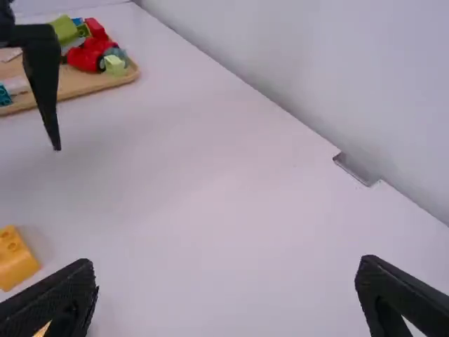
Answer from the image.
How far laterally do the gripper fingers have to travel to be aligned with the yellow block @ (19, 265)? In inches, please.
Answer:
Roughly 7.4 inches to the left for the yellow block @ (19, 265).
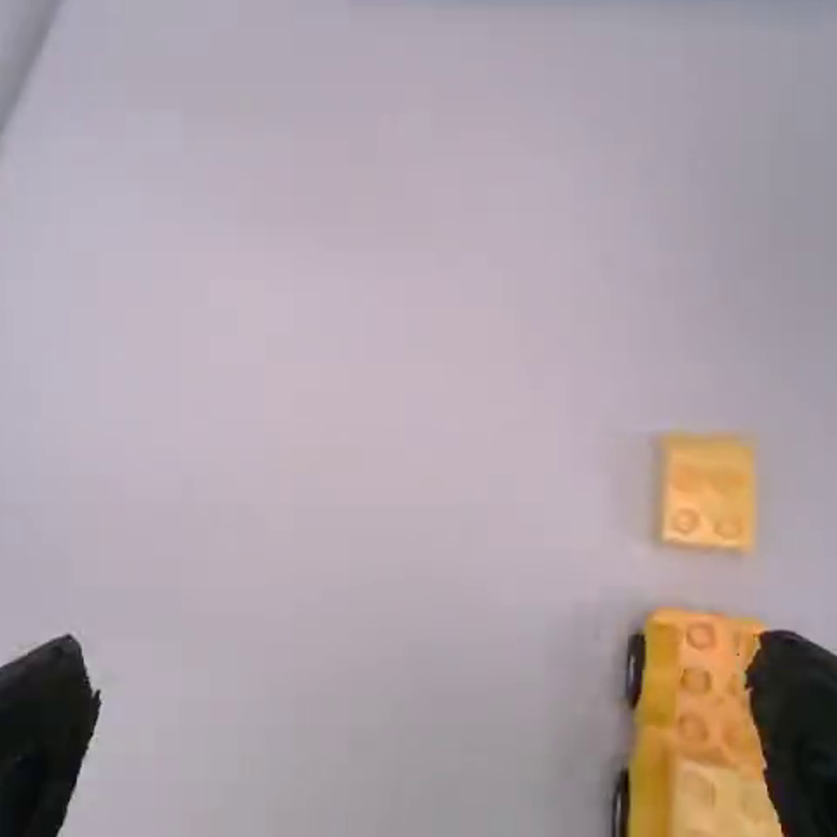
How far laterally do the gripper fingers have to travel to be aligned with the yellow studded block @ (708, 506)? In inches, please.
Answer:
Roughly 4.3 inches to the right for the yellow studded block @ (708, 506).
